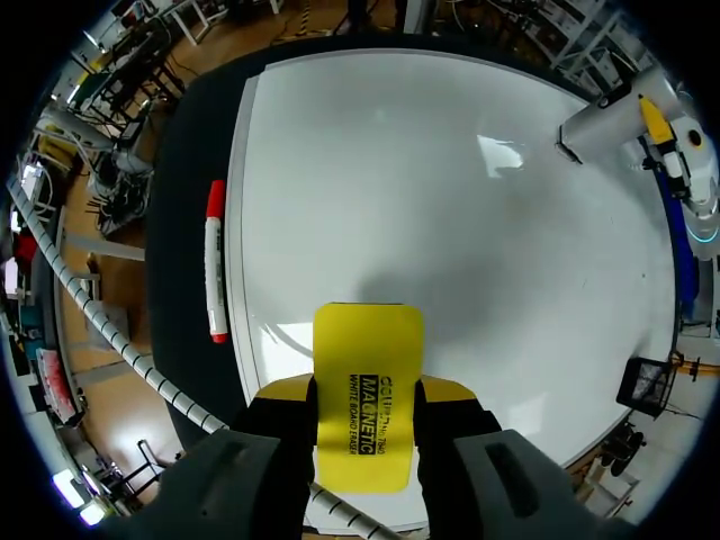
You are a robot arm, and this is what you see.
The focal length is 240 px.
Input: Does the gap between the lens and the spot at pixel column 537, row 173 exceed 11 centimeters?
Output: yes
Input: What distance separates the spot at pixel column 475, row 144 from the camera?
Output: about 18.3 centimeters
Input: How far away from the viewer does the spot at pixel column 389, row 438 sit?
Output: about 8.7 centimeters
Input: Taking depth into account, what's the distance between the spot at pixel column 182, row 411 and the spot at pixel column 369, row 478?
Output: about 20.7 centimeters
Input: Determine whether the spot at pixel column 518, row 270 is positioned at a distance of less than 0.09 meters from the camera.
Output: no
